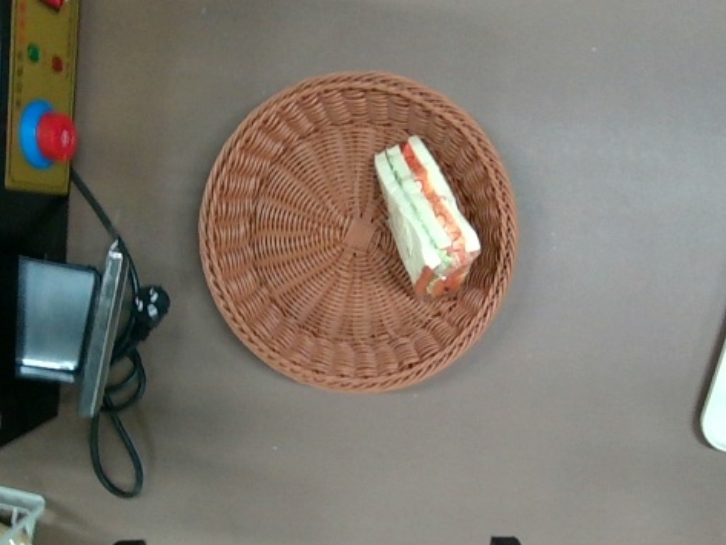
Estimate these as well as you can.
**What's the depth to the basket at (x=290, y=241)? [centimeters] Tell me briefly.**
The basket at (x=290, y=241) sits 58.8 cm from the camera.

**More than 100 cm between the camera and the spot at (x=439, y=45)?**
nope

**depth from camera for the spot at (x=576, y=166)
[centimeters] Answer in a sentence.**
Relative to the camera, the spot at (x=576, y=166) sits at a depth of 58.8 cm.

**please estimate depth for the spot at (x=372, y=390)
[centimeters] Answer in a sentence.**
Measured from the camera, the spot at (x=372, y=390) is 55.9 cm away.

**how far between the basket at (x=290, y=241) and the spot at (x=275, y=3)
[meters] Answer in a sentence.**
A straight line from the basket at (x=290, y=241) to the spot at (x=275, y=3) would be 0.227 m long.

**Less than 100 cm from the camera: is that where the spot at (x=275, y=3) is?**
yep

